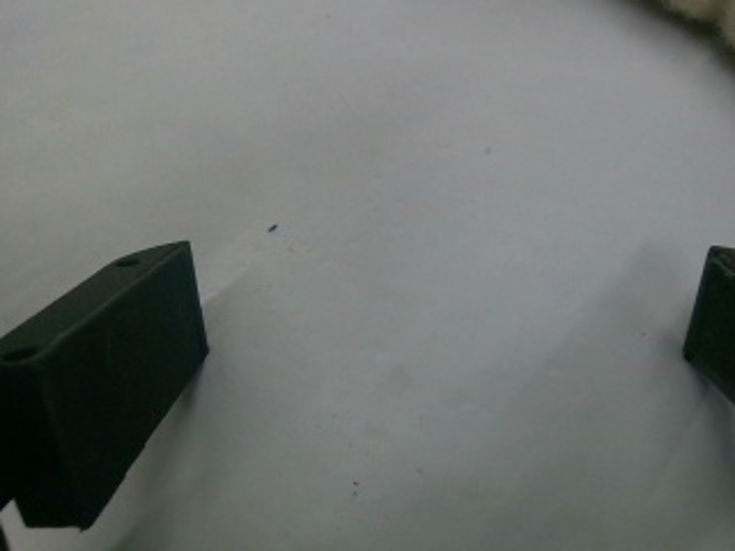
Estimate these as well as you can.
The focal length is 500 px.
Input: For pixel (122, 382) and pixel (692, 152), whose distance to the camera is larger?
Output: pixel (692, 152)
Input: What is the distance between the camera and pixel (639, 134)? No need to be exact. Say it as you would aloud.
Output: eleven centimetres
Input: what's the real distance pixel (214, 407) to pixel (639, 134)
No need to be exact. Say it as you would aloud.
Output: eleven centimetres
Input: Any idea how far pixel (122, 382) is from pixel (203, 347)? No need to be exact. Say it as you would aloud.
Output: three centimetres
Input: Say the depth of pixel (361, 278). No need to be exact. Say it as you would aloud.
Output: ten centimetres
Input: What distance is pixel (203, 347) from the camera at? No need to be exact. Say it as you would aloud.
Output: ten centimetres
Input: If you measured straight from pixel (692, 152) to pixel (713, 483) with a ruler, what would you get? No need to be exact. Say it as you would aloud.
Output: seven centimetres
